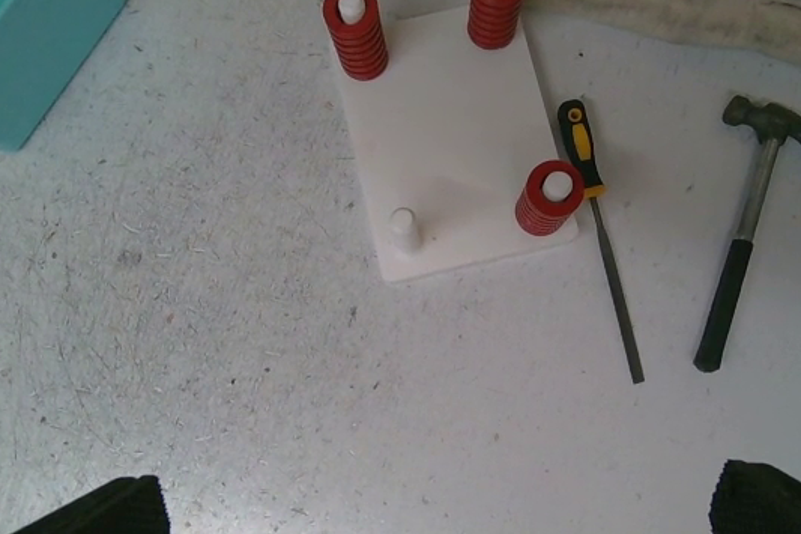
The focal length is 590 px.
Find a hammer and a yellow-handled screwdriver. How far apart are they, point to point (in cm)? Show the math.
Hammer: pixel (774, 122), depth ≈ 35.1 cm
Yellow-handled screwdriver: pixel (573, 119), depth ≈ 35.5 cm
Difference in the image plane ≈ 12.2 cm
Depth difference = 35.5 − 35.1 = 0.4 cm
Distance = √(difference in the image plane² + depth difference²) = √(12.2² + 0.4²) = 12.2 cm
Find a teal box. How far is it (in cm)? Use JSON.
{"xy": [32, 2], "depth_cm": 32.1}
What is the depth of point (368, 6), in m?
0.308
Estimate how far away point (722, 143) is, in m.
0.364
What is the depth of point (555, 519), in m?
0.340
